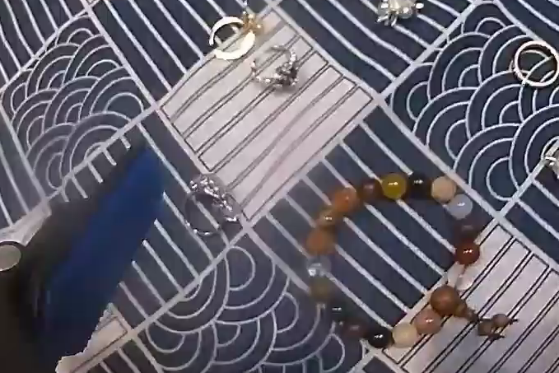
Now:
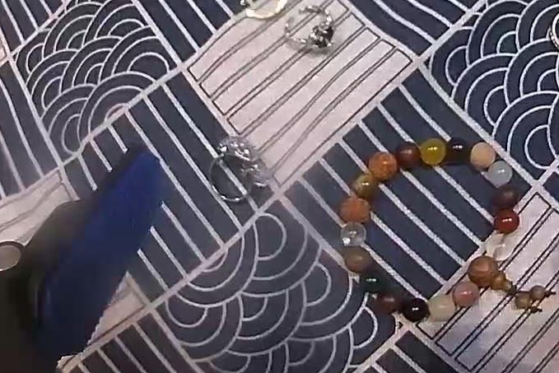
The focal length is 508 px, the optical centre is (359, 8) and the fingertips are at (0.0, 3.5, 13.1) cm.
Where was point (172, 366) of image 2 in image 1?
out of view
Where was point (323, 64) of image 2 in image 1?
[287, 102]
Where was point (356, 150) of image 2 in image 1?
[321, 185]
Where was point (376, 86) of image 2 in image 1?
[339, 124]
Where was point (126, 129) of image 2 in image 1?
[105, 167]
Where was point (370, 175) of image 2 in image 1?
[333, 210]
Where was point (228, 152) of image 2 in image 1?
[199, 189]
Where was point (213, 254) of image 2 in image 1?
[189, 285]
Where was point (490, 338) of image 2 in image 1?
[454, 364]
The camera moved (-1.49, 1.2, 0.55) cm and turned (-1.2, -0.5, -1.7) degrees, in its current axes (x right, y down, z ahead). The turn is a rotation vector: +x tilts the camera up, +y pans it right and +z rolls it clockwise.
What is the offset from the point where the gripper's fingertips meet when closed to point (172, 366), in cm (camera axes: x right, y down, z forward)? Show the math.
Match in image 1: out of view, so can't triangulate
Estimated depth ~ 15.2 cm
Right of the camera ~ -7.3 cm
Down from the camera ~ 14.0 cm
From the fingertips = (right, down, depth) - fingertips = (-7.3, 14.0, 15.2) - (0.0, 3.5, 13.1) = (-7.3, 10.5, 2.1) cm
If I closed now, would that point be between the fingertips? no
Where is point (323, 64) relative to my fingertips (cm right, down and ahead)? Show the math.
Match in image 1: (287, 102)
Lens distortion: small
Without the rotation = (287, 102) rotated by (1.2, 0.5, 1.7) degrees = (289, 89)
Shift in x = 289 - 323 = -34 px
Pixels from centre = 289 - 359 = -70 px
Depth = (focal length * move right - pixels from centre * move ahead) / shift = (508 * (-1.49) - (-70) * 0.55) / (-34) = (-756.92 - (-38.5)) / (-34) = -718.42 / (-34) = 21.1 cm
Right of the camera = (x - centre x) * depth / focal length = (323 - 359) * 21.1 / 508 = -1.5 cm
Down from the camera = (y - centre y) * depth / focal length = (64 - 8) * 21.1 / 508 = 2.3 cm
From the fingertips = (right, down, depth) - fingertips = (-1.5, 2.3, 21.1) - (0.0, 3.5, 13.1) = (-1.5, -1.2, 8.0) cm
If I closed now, would that point be between the fingertips? no
